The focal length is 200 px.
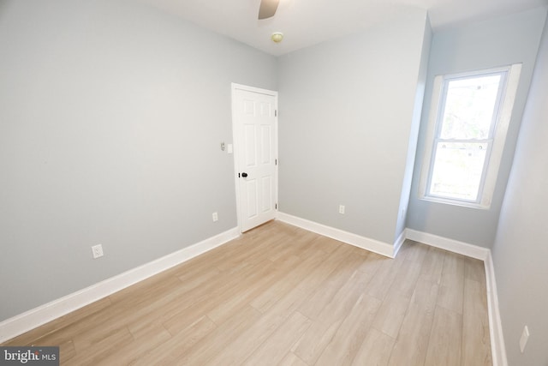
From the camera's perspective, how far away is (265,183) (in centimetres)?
332

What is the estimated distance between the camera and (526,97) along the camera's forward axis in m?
2.02

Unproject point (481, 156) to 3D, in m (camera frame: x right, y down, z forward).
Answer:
(2.41, -0.31, 2.36)

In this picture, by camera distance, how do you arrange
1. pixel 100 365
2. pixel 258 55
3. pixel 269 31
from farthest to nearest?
pixel 258 55 > pixel 269 31 > pixel 100 365

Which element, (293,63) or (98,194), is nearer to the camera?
(98,194)

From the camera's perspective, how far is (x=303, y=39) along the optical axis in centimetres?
253

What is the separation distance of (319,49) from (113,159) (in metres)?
2.68

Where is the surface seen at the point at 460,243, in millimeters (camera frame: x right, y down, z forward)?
(2309, 754, 2521)

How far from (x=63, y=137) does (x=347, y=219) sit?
119 inches

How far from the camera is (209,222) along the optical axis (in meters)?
2.63

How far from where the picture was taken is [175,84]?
212 cm

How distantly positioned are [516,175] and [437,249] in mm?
1212

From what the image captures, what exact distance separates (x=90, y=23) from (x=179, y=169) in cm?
134

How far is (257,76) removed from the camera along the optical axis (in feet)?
9.39

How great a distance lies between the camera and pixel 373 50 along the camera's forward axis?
2.27 meters

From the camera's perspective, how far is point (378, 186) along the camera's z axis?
247 cm

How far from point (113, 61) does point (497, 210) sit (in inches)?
163

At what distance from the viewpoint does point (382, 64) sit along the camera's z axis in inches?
88.3

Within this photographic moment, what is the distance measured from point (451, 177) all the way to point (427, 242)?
0.90 meters

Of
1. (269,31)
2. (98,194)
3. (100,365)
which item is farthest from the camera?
(269,31)

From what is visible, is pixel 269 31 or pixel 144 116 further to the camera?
pixel 269 31

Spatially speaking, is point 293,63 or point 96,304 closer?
point 96,304

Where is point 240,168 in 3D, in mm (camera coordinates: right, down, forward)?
(-479, -206, 2883)
